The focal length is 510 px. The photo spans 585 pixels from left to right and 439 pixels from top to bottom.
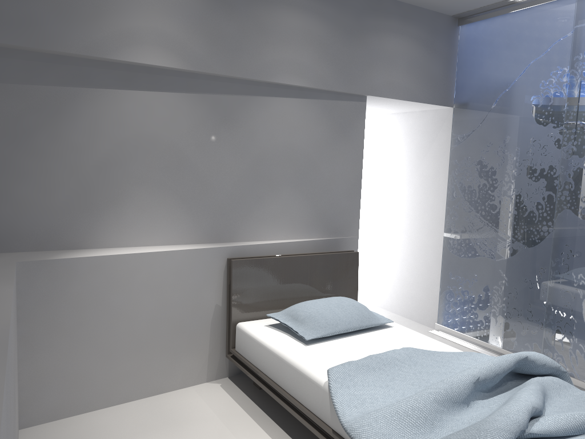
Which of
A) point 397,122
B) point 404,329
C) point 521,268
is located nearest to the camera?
point 404,329

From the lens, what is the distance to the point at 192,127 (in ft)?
10.7

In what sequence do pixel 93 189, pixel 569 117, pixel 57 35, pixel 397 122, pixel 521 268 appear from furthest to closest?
pixel 397 122 → pixel 521 268 → pixel 569 117 → pixel 93 189 → pixel 57 35

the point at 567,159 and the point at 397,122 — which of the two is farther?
the point at 397,122

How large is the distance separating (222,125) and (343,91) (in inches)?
38.9

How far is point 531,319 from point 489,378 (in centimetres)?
179

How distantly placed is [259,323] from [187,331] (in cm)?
46

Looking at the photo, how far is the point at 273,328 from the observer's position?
3165 mm

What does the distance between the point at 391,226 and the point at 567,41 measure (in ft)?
7.45

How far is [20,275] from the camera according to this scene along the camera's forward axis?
2.59 metres

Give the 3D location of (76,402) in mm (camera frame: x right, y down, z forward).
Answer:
(-1208, 1022, 2837)

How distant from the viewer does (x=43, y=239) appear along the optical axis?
288 centimetres

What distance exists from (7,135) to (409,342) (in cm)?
255

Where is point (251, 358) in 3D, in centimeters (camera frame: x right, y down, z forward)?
(-25, 84, 308)

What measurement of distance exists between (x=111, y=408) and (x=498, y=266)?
9.79ft

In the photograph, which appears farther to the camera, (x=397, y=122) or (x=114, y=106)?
(x=397, y=122)

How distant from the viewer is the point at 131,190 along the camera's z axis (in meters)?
3.10

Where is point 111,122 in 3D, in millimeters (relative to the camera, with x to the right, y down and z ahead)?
(-1068, -572, 2993)

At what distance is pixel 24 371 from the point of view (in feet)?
8.70

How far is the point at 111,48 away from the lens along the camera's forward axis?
286cm

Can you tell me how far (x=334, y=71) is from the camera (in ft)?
12.1

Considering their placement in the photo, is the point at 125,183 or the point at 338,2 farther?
the point at 338,2

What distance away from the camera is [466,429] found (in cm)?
177
